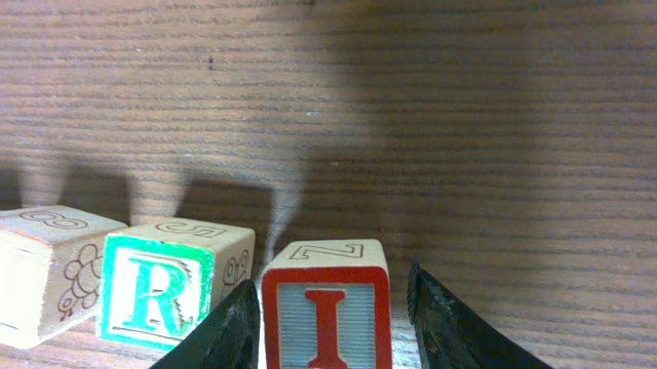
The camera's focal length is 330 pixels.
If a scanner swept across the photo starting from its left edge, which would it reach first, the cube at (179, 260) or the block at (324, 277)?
the cube

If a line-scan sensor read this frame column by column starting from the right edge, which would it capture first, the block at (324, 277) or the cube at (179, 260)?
the block

